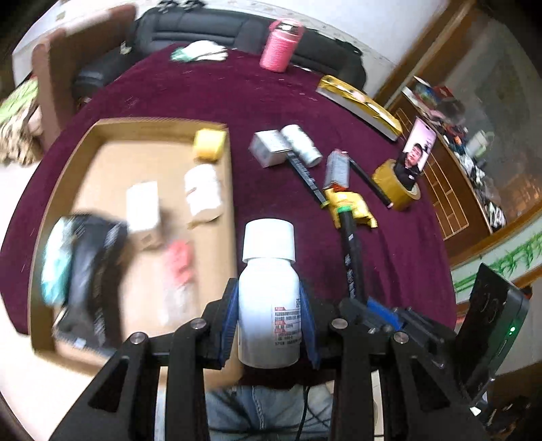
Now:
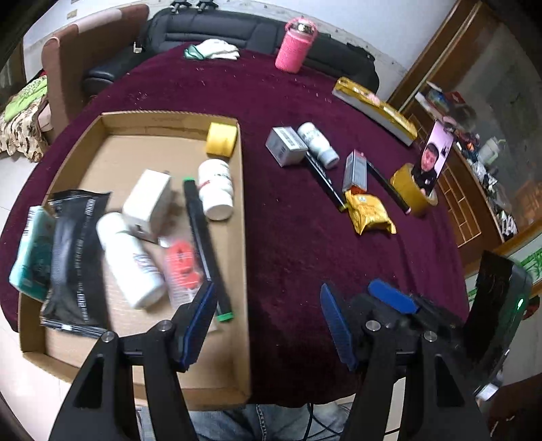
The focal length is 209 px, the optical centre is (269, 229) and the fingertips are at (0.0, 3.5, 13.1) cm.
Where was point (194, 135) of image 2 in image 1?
[184, 140]
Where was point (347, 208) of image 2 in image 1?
[327, 205]
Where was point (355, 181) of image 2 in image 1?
[336, 179]
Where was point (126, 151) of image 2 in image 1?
[120, 158]
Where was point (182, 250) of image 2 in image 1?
[176, 251]
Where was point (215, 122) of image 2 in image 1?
[204, 128]
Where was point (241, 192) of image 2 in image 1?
[230, 193]
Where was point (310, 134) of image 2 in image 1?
[293, 135]
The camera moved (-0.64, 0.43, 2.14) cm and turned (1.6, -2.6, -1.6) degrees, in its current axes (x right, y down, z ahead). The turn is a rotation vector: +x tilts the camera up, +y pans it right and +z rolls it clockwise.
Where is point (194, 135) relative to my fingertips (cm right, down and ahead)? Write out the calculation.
In image 1: (184, 140)
Lens distortion: large, but it has little effect on this depth
With the camera's turn undone = (184, 140) rotated by (-1.6, 2.6, 1.6) degrees = (198, 146)
Shift in y = 146 - 135 = 11 px
Pixels from centre = 146 - 229 = -83 px
Depth = (focal length · move down - pixels from centre · move ahead) / shift = (209 · 0.43 - (-83) · 2.14) / 11 = (89.87 - (-177.62)) / 11 = 267.49 / 11 = 24.3 cm
Right of the camera ≈ -9.8 cm
Down from the camera ≈ -12.3 cm
Offset = (right, down, depth) - fingertips = (-9.8, -12.3, 24.3) - (0.0, 3.5, 13.1) = (-9.8, -15.8, 11.2) cm
If I closed now, would that point be between the fingertips? no
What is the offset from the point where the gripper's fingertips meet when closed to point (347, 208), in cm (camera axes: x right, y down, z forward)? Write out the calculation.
In image 1: (327, 205)
Lens distortion: small
With the camera's turn undone = (327, 205) rotated by (-1.6, 2.6, 1.6) degrees = (338, 212)
Shift in x = 338 - 347 = -9 px, too small to triangulate
Depth ≈ 28.5 cm
Right of the camera ≈ 11.2 cm
Down from the camera ≈ -3.0 cm
Offset = (right, down, depth) - fingertips = (11.2, -3.0, 28.5) - (0.0, 3.5, 13.1) = (11.2, -6.5, 15.4) cm
If I closed now, would that point be between the fingertips? no
